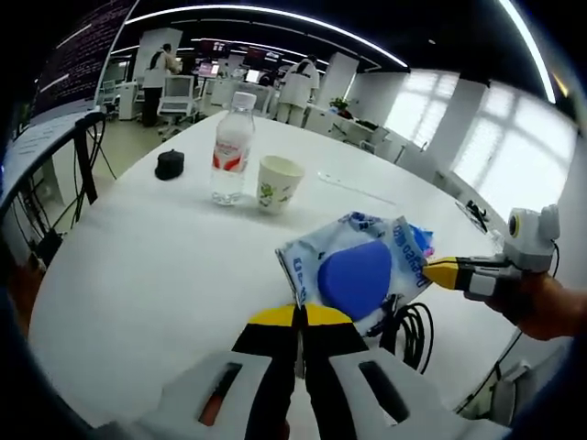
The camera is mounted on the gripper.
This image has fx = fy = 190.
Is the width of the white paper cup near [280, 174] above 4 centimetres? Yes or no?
yes
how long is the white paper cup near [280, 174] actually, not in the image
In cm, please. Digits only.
9.8
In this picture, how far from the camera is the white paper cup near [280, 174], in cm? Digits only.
27.3
